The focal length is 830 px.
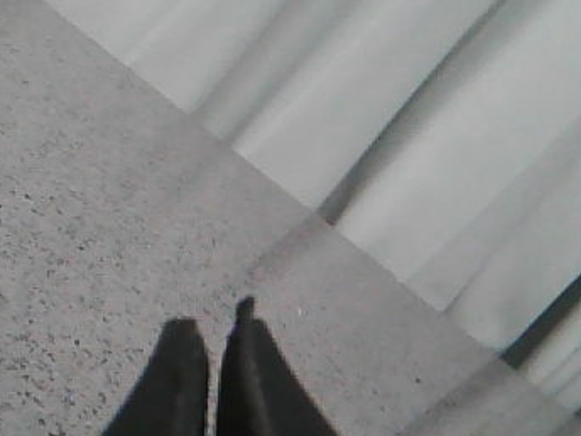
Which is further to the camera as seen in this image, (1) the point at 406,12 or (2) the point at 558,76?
(2) the point at 558,76

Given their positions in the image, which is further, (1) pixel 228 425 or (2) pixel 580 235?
(2) pixel 580 235

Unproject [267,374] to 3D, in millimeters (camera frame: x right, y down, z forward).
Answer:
(-3, 18, 96)

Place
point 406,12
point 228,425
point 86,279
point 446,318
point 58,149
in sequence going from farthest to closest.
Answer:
point 446,318, point 406,12, point 58,149, point 86,279, point 228,425

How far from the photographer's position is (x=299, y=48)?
631 millimetres

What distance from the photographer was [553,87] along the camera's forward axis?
65.1 cm

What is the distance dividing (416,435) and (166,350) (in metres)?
0.39

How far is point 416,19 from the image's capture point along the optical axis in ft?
2.01

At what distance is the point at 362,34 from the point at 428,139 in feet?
0.37

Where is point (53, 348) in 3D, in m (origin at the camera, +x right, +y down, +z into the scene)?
(-0.079, 0.044, 0.279)

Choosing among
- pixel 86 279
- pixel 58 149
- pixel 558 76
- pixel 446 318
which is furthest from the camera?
pixel 446 318

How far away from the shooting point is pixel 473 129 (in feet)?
2.19

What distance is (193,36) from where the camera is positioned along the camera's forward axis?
58.6cm

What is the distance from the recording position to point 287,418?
0.09 metres

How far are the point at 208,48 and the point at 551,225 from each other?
1.162ft

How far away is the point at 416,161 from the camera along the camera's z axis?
67.8 cm

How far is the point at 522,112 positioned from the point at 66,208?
1.357 ft

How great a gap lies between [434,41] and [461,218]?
5.80 inches

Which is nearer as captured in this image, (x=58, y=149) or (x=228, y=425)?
(x=228, y=425)

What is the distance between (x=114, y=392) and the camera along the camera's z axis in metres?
0.29

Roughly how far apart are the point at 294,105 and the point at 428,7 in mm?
121

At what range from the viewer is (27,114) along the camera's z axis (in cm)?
40.4

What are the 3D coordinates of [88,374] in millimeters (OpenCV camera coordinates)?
(-68, 53, 284)
